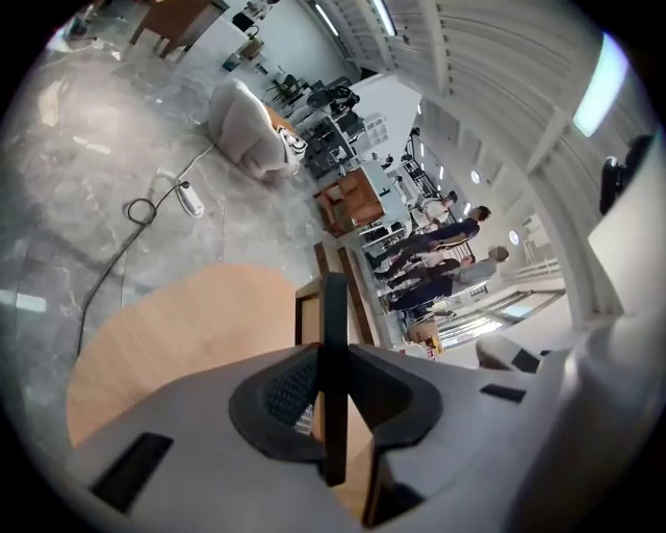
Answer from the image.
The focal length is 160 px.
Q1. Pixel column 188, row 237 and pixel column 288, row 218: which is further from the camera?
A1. Pixel column 288, row 218 is further.

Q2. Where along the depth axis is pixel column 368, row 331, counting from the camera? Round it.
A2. Around 1.5 metres.

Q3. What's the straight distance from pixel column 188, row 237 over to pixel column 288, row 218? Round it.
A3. Somewhere around 0.9 metres.

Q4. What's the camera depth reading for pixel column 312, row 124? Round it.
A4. The depth is 2.6 metres.

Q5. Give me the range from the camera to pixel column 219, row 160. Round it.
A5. Roughly 0.8 metres.

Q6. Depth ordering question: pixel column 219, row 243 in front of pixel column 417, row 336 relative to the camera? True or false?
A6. True.

